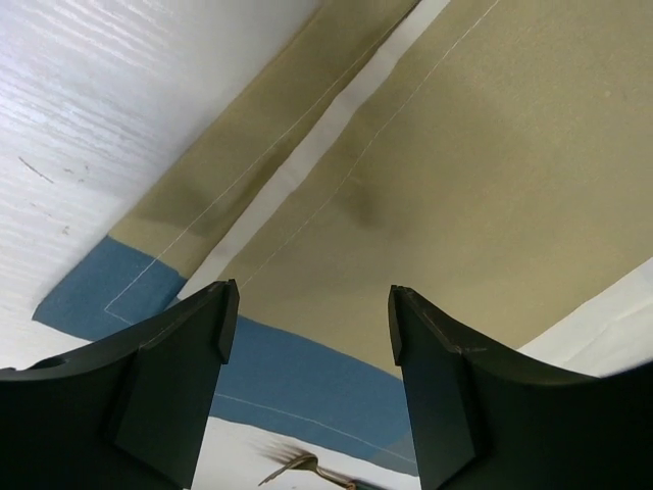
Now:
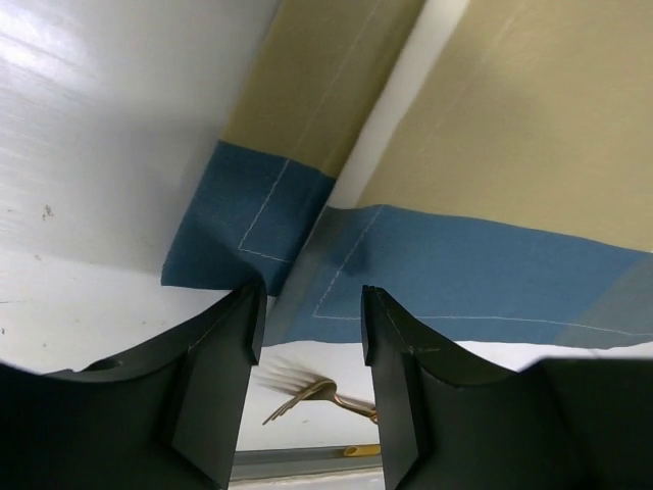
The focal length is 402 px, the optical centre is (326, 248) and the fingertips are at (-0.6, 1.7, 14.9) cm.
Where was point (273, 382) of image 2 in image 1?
[268, 452]
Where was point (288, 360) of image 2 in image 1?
[279, 437]
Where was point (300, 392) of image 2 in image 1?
[289, 462]
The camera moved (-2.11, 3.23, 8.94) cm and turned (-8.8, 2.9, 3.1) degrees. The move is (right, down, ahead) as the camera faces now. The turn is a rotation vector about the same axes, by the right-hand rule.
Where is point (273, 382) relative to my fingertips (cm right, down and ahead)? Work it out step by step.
Same point in image 1: (268, 452)
Lens distortion: small
With the camera's turn undone = (268, 452) rotated by (8.8, -2.9, -3.1) degrees = (260, 384)
Disparity in x = 260 - 273 = -13 px
Pixels from centre = 260 - 326 = -66 px
Depth = (focal length × move right - pixels from centre × move ahead) / disparity = (402 × (-2.11) - (-66) × 8.94) / (-13) = (-848.22 - (-590.04)) / (-13) = -258.18 / (-13) = 19.9 cm
Right of the camera = (x - centre x) × depth / focal length = (273 - 326) × 19.9 / 402 = -2.6 cm
Down from the camera = (y - centre y) × depth / focal length = (382 - 248) × 19.9 / 402 = 6.6 cm
From the fingertips = (right, down, depth) - fingertips = (-2.6, 6.6, 19.9) - (-0.6, 1.7, 14.9) = (-2.0, 4.9, 5.0) cm
If I closed now, would that point be between the fingertips? no
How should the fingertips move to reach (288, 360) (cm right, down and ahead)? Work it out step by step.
Same point in image 1: (279, 437)
Lens distortion: small
With the camera's turn undone = (279, 437) rotated by (8.8, -2.9, -3.1) degrees = (270, 370)
Disparity in x = 270 - 288 = -18 px
Pixels from centre = 270 - 326 = -56 px
Depth = (focal length × move right - pixels from centre × move ahead) / disparity = (402 × (-2.11) - (-56) × 8.94) / (-18) = (-848.22 - (-500.64)) / (-18) = -347.58 / (-18) = 19.3 cm
Right of the camera = (x - centre x) × depth / focal length = (288 - 326) × 19.3 / 402 = -1.8 cm
Down from the camera = (y - centre y) × depth / focal length = (360 - 248) × 19.3 / 402 = 5.4 cm
From the fingertips = (right, down, depth) - fingertips = (-1.8, 5.4, 19.3) - (-0.6, 1.7, 14.9) = (-1.2, 3.7, 4.4) cm
If I closed now, would that point be between the fingertips? no
